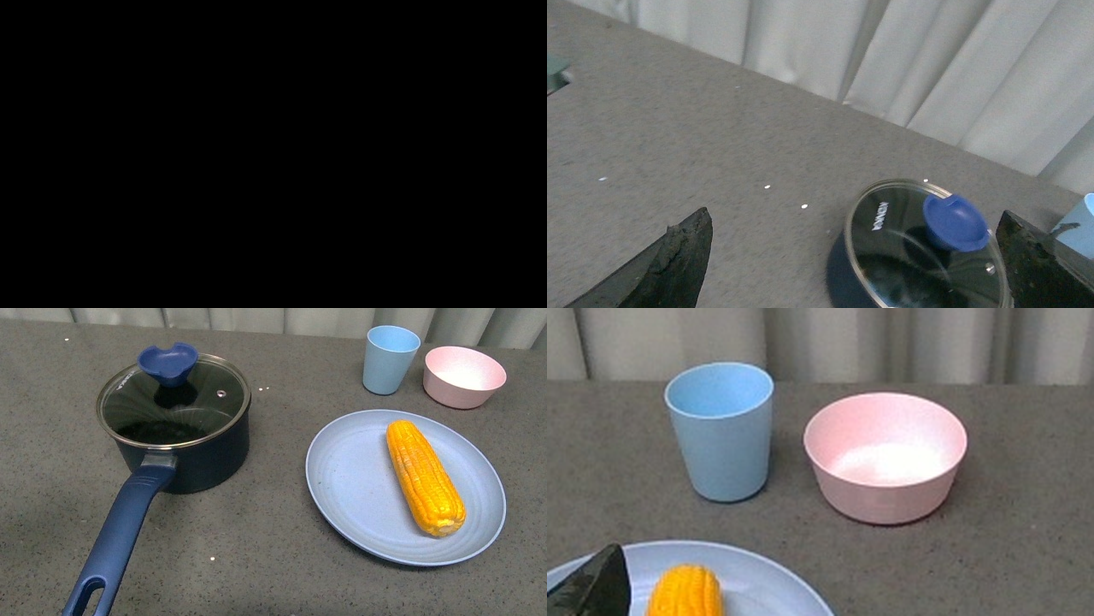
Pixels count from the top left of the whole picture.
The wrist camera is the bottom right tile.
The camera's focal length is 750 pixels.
How much length does the cup near [722, 428] have?
[a] 155 millimetres
[b] 105 millimetres
b

Could you tell me whether the cup near [722, 428] would fit into a gap 90 millimetres wide?
[a] Yes
[b] No
a

From the camera, how far is the cup near [722, 428]?
[a] 1465 millimetres
[b] 510 millimetres
[c] 865 millimetres
[d] 2483 millimetres
b

I need the actual distance from the cup near [722, 428] to the bowl near [885, 453], not the on-screen one.
[a] 148 millimetres
[b] 100 millimetres
[c] 67 millimetres
a

